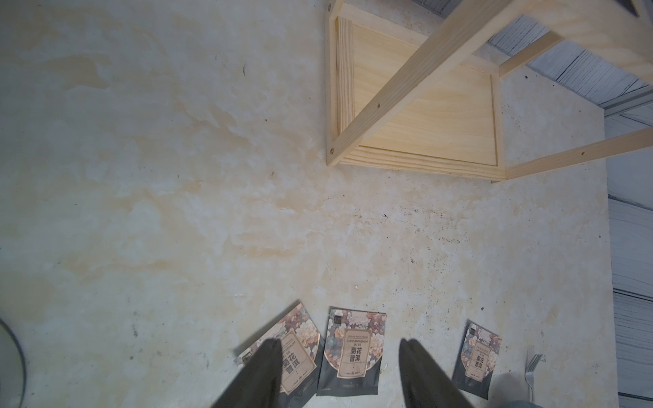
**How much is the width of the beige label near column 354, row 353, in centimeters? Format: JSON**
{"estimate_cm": 3.4}

